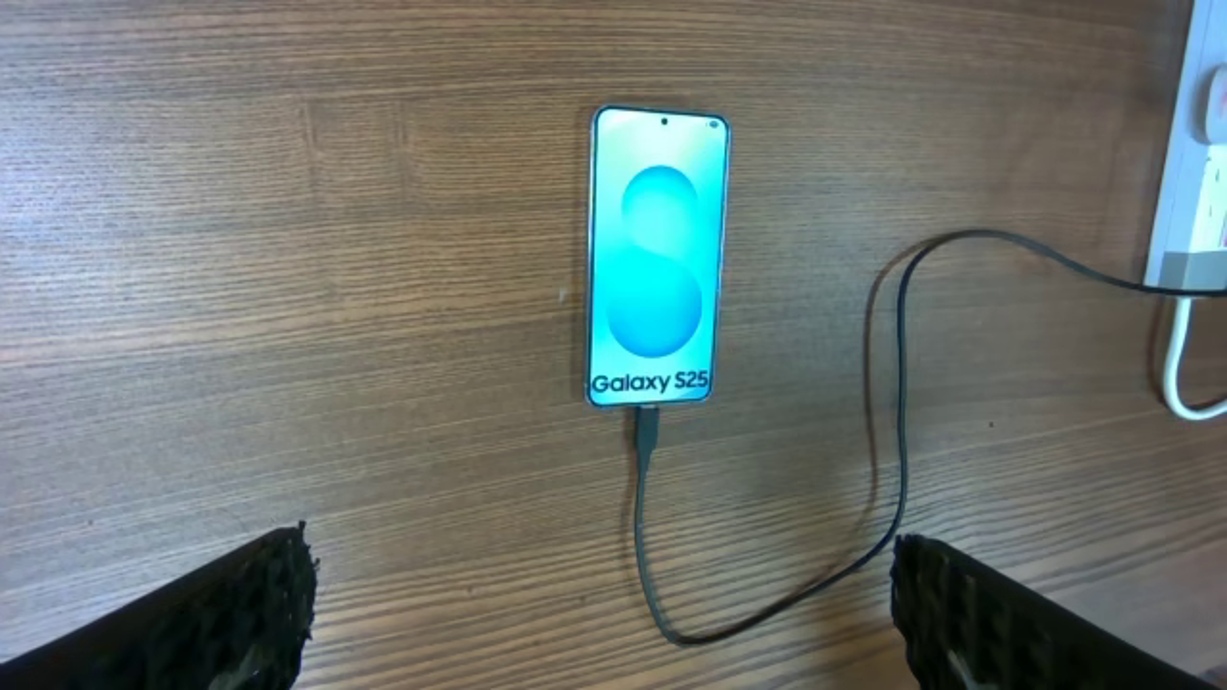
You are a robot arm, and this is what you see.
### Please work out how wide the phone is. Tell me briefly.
Probably around 69 mm.

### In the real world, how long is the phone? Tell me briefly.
145 mm, roughly.

